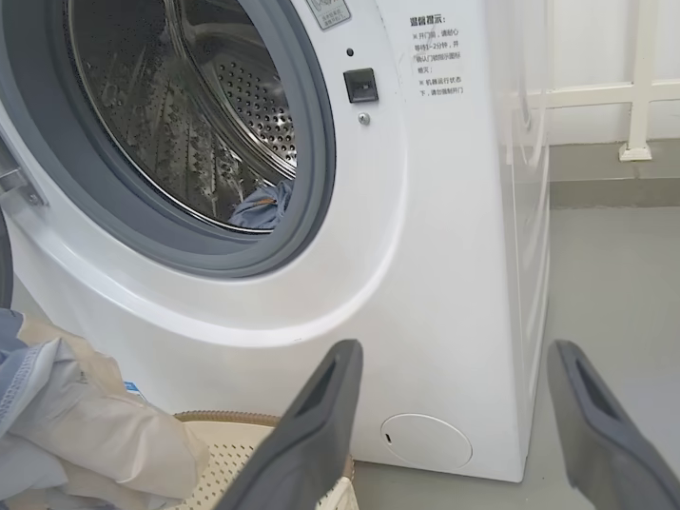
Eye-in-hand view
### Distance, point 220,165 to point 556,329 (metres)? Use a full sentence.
The Euclidean distance from point 220,165 to point 556,329 measures 0.55 metres.

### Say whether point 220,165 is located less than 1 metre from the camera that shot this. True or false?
True

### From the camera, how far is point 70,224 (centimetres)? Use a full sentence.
The range from the camera to point 70,224 is 53 centimetres.

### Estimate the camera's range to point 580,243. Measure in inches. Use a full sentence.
The depth of point 580,243 is 32 inches.

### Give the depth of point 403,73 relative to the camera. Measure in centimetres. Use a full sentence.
The estimated depth of point 403,73 from the camera is 28 centimetres.

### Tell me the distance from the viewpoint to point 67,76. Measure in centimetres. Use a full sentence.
Along the camera's viewing axis, point 67,76 is 50 centimetres out.

